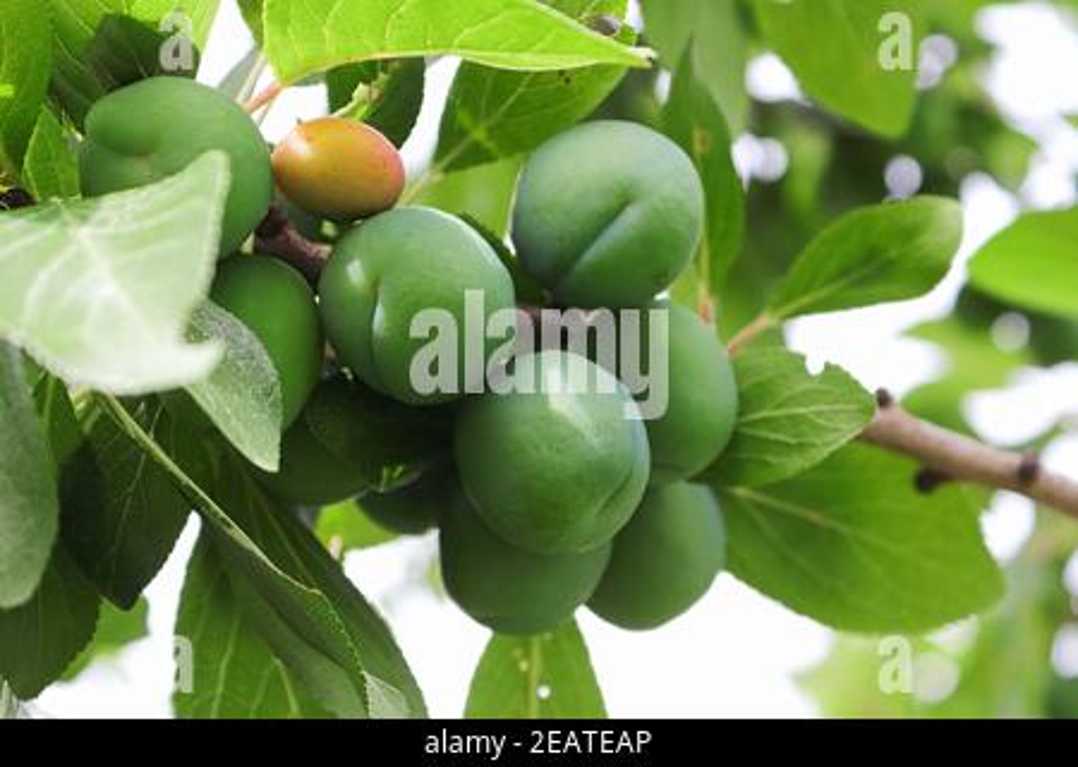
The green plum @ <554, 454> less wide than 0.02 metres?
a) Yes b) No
b
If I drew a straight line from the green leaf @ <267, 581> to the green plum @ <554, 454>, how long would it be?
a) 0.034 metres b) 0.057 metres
b
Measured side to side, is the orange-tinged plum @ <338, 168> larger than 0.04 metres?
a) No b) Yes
a
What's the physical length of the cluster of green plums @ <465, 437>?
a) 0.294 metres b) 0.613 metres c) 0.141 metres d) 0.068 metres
c
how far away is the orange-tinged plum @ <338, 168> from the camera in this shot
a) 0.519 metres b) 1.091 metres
a
